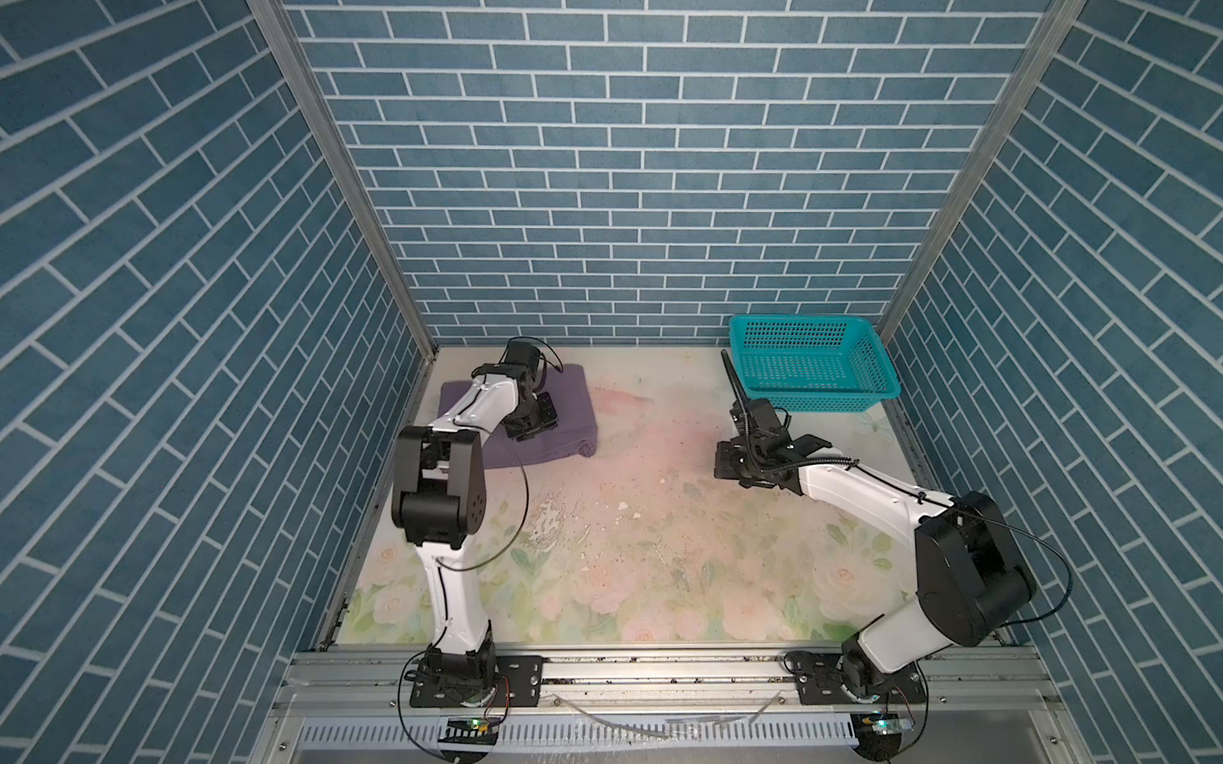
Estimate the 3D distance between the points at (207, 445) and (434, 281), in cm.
60.2
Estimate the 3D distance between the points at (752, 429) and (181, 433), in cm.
75.0
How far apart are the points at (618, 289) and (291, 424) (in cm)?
70.2
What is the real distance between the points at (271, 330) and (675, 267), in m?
0.77
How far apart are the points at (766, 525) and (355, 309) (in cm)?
93.3
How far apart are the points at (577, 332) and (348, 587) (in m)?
0.75
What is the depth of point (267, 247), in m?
0.73
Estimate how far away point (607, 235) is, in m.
1.02
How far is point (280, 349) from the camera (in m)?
0.75
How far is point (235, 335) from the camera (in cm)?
65.9
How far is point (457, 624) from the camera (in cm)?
61.7
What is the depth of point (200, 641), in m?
0.60
